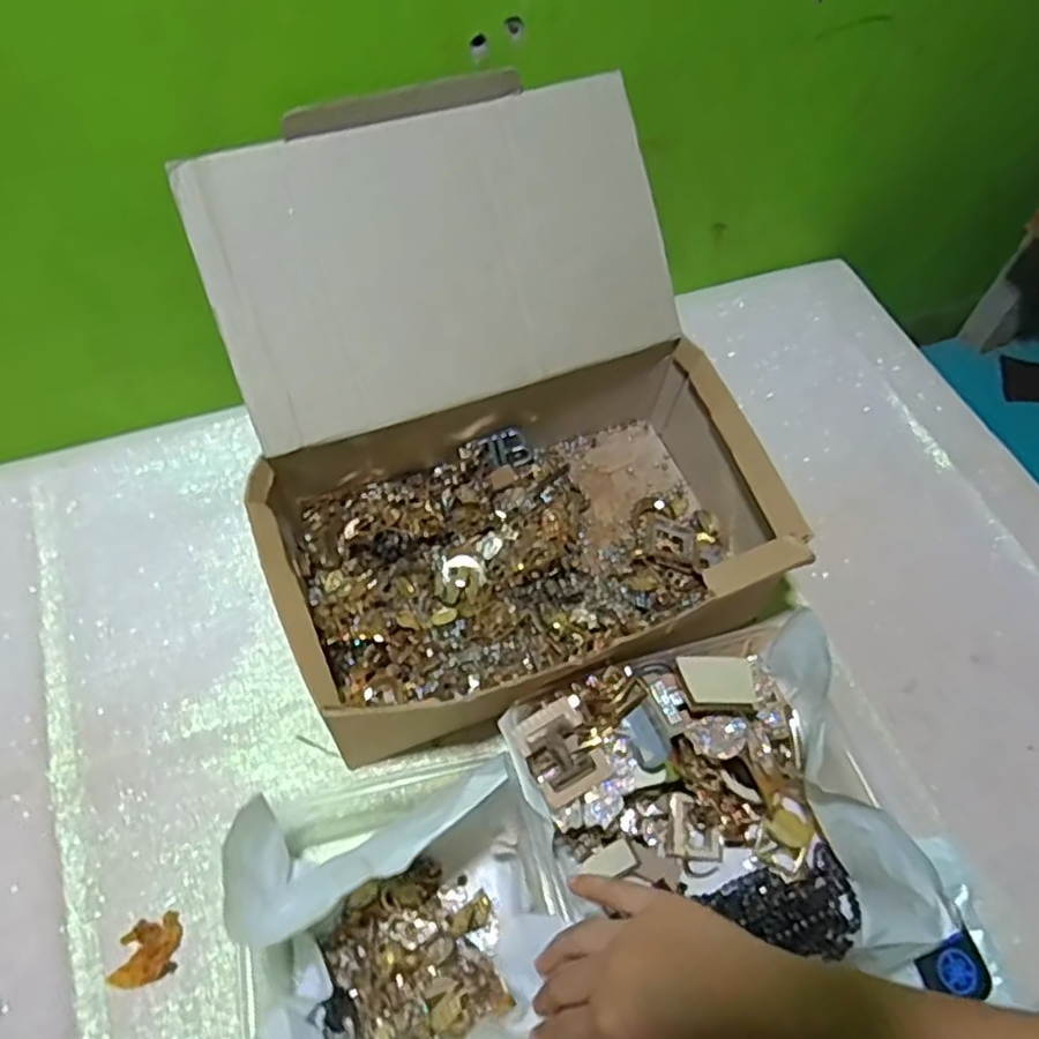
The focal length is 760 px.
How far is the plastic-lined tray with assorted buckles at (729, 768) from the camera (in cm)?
45.5
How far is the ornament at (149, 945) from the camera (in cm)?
44.5
